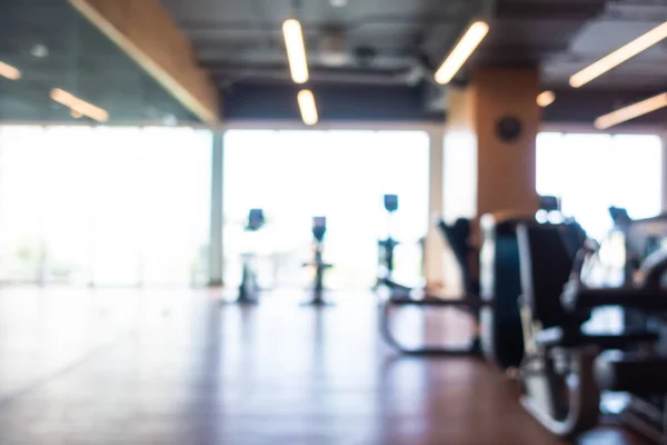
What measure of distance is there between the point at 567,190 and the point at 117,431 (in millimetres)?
10201

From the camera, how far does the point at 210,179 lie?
10.9 meters

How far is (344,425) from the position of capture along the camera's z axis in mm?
3016

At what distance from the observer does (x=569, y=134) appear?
449 inches

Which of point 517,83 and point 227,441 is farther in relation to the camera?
point 517,83

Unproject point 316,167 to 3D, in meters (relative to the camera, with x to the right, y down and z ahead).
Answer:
(-0.34, -1.08, 11.40)

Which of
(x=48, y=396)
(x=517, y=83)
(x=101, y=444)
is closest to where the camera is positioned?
(x=101, y=444)

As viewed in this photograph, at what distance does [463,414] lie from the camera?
10.6 feet

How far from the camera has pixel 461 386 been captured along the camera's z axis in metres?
3.85

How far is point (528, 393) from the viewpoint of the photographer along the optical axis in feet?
11.3

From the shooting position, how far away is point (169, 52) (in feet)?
24.2

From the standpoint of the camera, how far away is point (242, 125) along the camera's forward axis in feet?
36.5

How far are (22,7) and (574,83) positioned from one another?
7.28m

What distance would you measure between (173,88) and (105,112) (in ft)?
9.64

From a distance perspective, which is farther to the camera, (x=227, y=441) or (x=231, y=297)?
(x=231, y=297)

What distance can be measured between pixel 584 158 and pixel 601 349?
9283 mm

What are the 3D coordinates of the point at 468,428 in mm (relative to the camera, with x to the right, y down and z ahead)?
(693, 1058, 2986)

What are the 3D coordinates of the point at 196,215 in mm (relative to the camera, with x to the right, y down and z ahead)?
(-2312, -122, 9797)

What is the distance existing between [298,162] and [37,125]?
25.2ft

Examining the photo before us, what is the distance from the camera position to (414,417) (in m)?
3.16

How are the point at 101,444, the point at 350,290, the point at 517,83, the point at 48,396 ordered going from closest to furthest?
the point at 101,444 < the point at 48,396 < the point at 517,83 < the point at 350,290

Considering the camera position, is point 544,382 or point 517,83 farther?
point 517,83

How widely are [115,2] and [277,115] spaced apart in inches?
229
